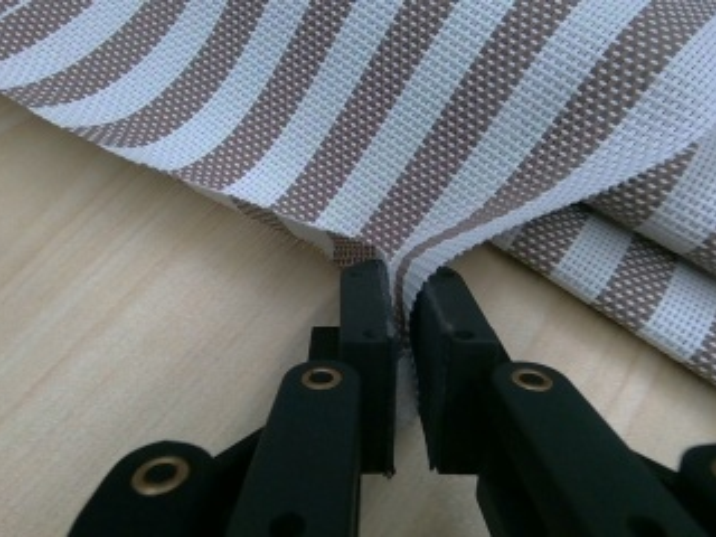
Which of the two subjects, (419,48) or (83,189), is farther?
(83,189)

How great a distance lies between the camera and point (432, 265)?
95 mm

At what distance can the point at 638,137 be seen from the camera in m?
0.103

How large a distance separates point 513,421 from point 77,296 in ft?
0.363

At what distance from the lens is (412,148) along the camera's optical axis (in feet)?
0.331

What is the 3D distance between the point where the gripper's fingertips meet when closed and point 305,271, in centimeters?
2.7

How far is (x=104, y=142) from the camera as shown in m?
0.131

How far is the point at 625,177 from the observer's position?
0.341ft

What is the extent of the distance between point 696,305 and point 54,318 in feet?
0.505

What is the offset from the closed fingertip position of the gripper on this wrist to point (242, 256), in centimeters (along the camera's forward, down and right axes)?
(1.5, -1.1, -3.9)

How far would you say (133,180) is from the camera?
0.138 metres

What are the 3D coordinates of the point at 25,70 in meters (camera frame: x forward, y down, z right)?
(0.142, -0.059, -0.098)

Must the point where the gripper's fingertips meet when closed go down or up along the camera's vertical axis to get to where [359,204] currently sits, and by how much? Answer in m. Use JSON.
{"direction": "up", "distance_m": 0.021}

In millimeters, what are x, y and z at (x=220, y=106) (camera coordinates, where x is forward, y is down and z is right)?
(121, -41, -34)

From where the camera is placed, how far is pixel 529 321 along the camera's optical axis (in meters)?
0.123

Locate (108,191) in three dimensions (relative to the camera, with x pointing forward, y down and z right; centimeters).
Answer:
(13.6, -2.2, -7.0)

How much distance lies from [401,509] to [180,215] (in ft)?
0.306

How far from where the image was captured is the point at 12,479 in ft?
0.345

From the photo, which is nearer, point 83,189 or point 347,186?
point 347,186

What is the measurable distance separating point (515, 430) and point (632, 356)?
75 millimetres

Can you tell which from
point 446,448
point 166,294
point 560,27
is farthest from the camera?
point 166,294

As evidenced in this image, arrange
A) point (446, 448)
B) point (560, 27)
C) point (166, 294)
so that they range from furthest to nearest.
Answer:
1. point (166, 294)
2. point (560, 27)
3. point (446, 448)

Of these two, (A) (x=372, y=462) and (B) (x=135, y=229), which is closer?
(A) (x=372, y=462)

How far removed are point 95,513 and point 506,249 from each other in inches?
4.04

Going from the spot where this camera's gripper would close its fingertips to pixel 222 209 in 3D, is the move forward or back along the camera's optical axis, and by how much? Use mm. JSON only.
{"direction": "forward", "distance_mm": 21}

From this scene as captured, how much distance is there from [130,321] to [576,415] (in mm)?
103

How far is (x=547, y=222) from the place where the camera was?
0.121 metres
